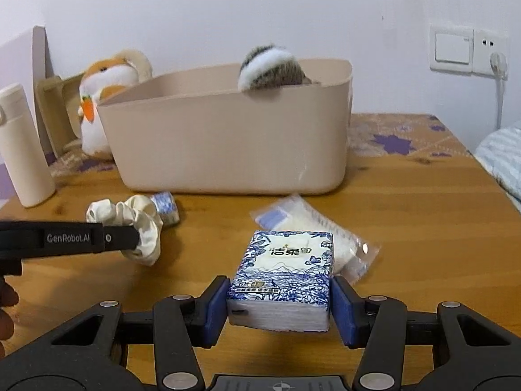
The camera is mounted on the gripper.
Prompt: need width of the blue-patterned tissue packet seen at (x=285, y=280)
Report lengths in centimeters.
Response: Approximately 4 cm.

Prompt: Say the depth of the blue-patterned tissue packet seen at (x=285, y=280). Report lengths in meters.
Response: Approximately 0.14 m.

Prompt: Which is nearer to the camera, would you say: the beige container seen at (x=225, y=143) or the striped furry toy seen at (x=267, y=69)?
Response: The striped furry toy.

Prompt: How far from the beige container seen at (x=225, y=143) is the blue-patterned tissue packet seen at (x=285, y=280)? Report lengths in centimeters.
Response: Approximately 21 cm.

